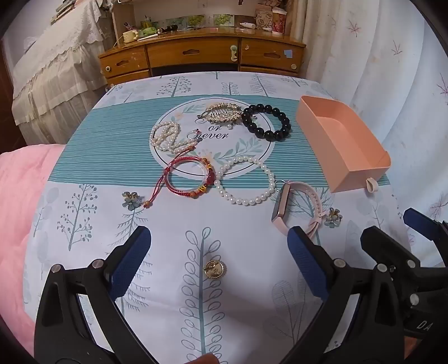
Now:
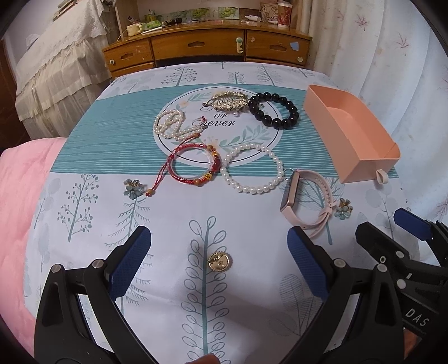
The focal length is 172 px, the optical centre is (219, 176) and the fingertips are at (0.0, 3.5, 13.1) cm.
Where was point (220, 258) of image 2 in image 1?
[215, 266]
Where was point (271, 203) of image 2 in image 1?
[263, 214]
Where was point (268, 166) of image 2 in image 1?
[260, 178]
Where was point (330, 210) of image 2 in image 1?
[320, 219]
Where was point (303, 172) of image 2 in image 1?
[294, 183]
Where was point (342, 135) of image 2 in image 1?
[331, 147]
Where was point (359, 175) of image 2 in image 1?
[349, 185]
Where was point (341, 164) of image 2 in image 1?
[331, 174]
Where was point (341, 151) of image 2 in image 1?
[331, 162]
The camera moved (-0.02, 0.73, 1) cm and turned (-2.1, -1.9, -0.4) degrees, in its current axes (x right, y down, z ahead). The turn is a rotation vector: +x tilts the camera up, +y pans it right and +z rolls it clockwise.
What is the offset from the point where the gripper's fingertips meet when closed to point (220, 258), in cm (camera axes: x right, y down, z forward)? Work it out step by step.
In image 1: (215, 266)
Lens distortion: too large to triangulate
Depth by eye ≈ 14.5 cm
Right of the camera ≈ 0.1 cm
Down from the camera ≈ 7.5 cm
Offset = (right, down, depth) − fingertips = (0.1, 7.5, 14.5) − (0.0, 3.5, 13.1) = (0.1, 4.0, 1.4) cm
If I closed now, would that point be between the fingertips? no
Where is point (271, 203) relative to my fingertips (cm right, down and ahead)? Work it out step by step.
In image 1: (263, 214)
Lens distortion: small
Without the rotation = (263, 214) rotated by (2.1, 1.9, 0.4) degrees = (269, 208)
Parallax in y = 208 − 203 = 5 px, too small to triangulate
Depth by eye ≈ 17.6 cm
Right of the camera ≈ 5.6 cm
Down from the camera ≈ 2.9 cm
Offset = (right, down, depth) − fingertips = (5.6, 2.9, 17.6) − (0.0, 3.5, 13.1) = (5.6, -0.6, 4.5) cm
If I closed now, would that point be between the fingertips? no
